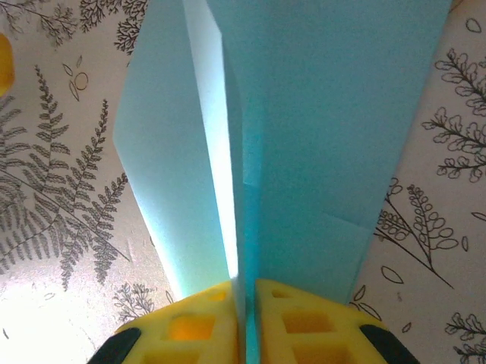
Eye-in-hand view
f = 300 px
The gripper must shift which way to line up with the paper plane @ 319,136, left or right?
Right.

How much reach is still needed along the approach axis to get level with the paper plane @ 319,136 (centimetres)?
1.5 centimeters.

